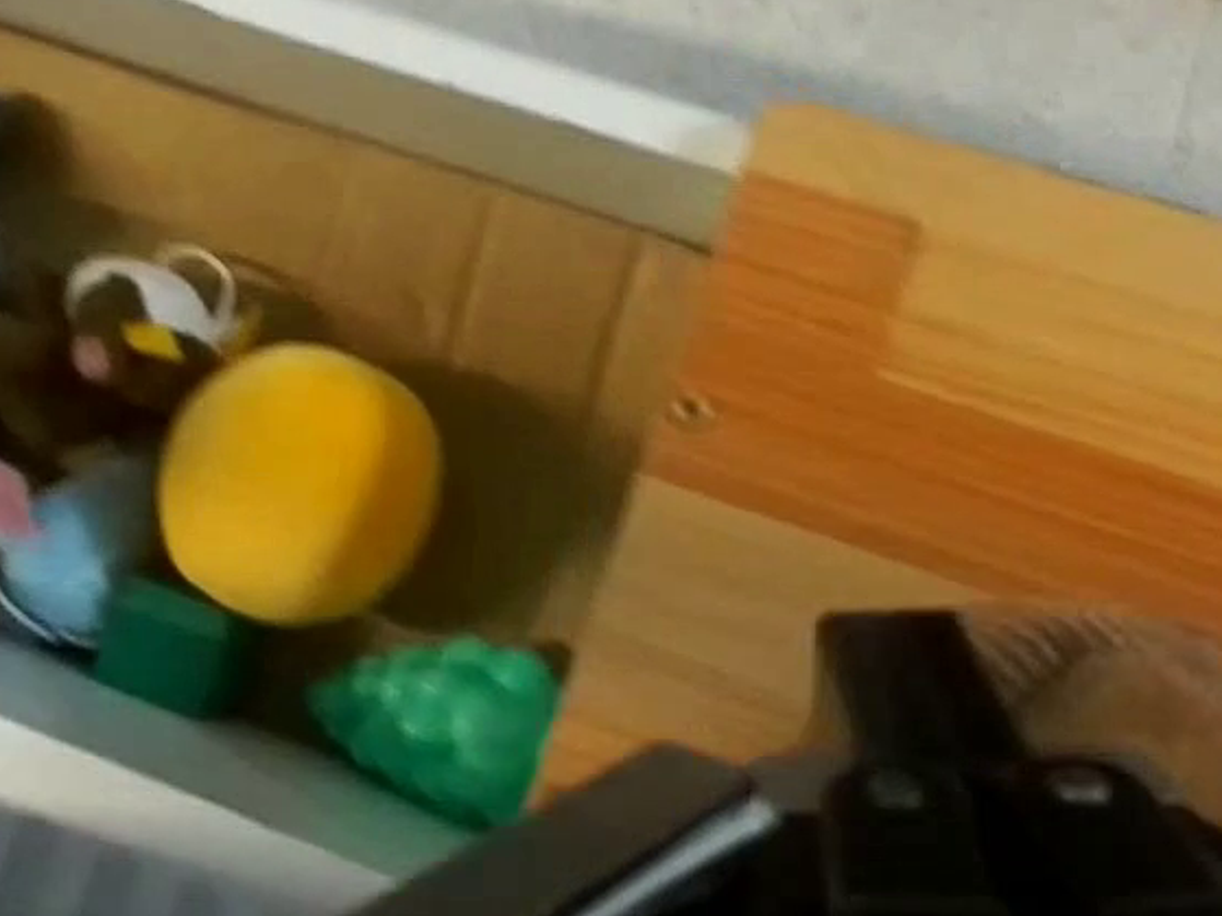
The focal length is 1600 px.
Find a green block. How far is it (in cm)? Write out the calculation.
Position in the image: (167, 648)
Edges: (103, 625), (240, 673)
Span in the image = sqrt((240 - 103)^2 + (673 - 625)^2) = 145 px
True span: about 3.6 cm
Distance from the camera = focal length * true span / span in the image = 1600 * 3.6 / 145 = 39.7 cm
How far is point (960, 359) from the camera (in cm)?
30.5
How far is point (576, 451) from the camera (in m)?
0.41
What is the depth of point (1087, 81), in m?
0.88
